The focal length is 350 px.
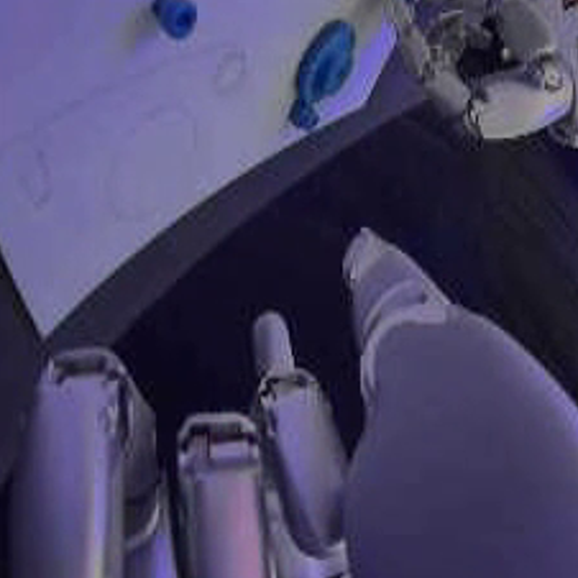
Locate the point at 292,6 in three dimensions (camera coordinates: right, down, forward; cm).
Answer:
(-0.5, -14.4, 20.0)

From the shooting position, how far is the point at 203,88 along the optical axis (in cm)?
19.4

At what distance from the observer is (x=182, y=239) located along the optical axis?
31.8 centimetres

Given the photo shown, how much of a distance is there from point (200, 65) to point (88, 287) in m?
0.13

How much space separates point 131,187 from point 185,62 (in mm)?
64

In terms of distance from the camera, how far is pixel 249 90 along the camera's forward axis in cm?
23.0

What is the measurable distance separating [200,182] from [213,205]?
0.250 ft

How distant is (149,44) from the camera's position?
0.14 metres

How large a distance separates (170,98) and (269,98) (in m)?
0.10

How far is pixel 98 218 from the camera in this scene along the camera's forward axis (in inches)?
7.36

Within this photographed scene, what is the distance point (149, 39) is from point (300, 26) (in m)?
0.12

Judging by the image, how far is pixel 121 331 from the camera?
292mm

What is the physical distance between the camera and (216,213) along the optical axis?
1.122 feet

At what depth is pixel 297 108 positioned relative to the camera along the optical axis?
28.5 centimetres

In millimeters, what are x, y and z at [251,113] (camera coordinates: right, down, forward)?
(-30, -104, 252)

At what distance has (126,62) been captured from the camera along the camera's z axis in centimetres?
14.1

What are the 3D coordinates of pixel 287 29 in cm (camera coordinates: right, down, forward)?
(-0.7, -13.8, 21.3)
